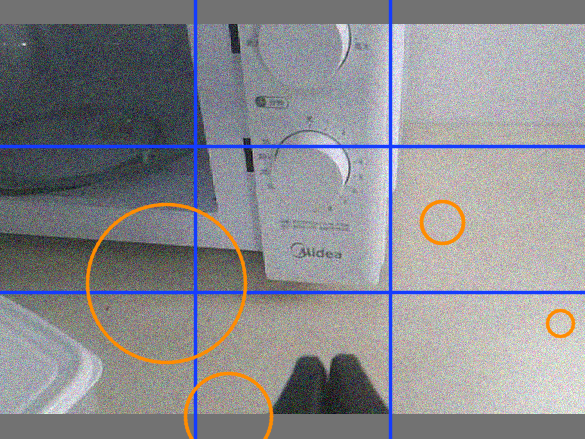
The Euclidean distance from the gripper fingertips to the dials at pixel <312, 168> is 21.3 cm.
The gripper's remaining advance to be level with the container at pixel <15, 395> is 13.4 cm.
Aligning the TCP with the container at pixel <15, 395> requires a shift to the left.
